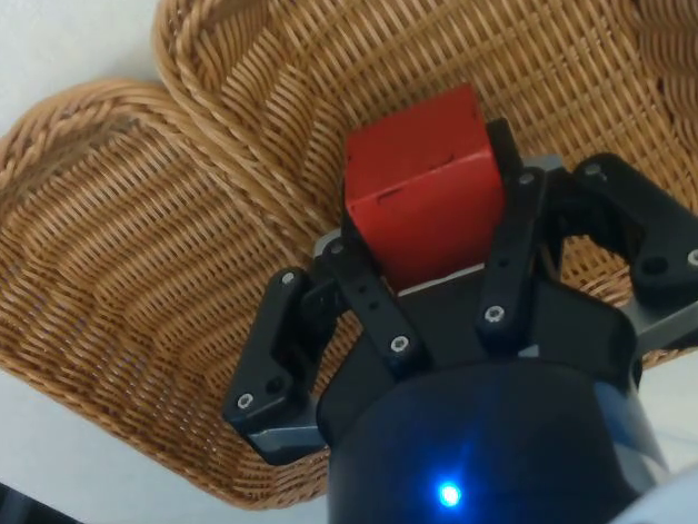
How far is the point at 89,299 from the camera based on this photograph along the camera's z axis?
411 millimetres

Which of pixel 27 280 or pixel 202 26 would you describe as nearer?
pixel 202 26

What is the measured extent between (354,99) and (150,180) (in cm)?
11.7

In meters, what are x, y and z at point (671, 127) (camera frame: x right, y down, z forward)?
(0.155, -0.065, 0.329)

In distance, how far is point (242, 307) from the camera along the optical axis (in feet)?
1.368

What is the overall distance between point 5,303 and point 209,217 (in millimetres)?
123

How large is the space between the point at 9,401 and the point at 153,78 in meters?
0.306

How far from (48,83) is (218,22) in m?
0.117

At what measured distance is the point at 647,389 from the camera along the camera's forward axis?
0.468 meters

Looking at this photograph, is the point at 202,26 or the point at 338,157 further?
the point at 338,157

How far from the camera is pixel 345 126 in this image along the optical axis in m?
0.323

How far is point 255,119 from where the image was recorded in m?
0.278

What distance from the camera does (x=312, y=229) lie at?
0.994 ft

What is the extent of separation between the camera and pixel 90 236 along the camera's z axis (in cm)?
38.1

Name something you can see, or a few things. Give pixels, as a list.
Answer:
- cube [421,183]

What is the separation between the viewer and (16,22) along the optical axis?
0.309 m

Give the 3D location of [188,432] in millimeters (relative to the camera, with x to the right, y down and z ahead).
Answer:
(-107, 114, 452)

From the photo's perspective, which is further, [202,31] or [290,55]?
[290,55]
